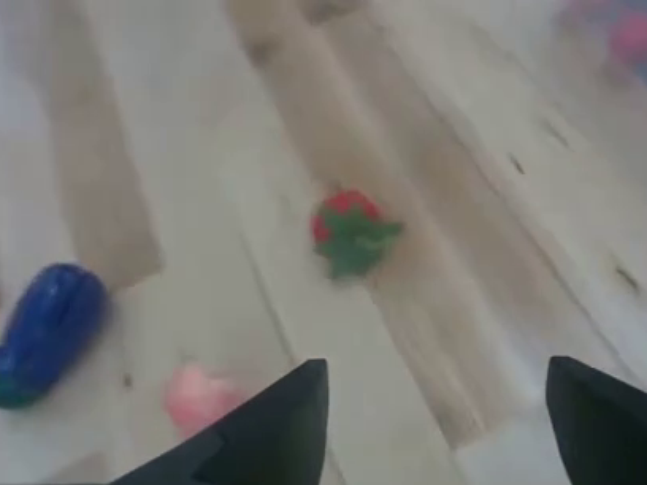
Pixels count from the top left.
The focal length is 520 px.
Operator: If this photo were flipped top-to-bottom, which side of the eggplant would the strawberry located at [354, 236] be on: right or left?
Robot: right
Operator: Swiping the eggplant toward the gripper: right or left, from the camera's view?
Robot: right
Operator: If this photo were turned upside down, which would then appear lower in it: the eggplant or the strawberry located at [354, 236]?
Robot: the strawberry
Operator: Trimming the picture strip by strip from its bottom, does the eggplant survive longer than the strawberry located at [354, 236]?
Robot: no
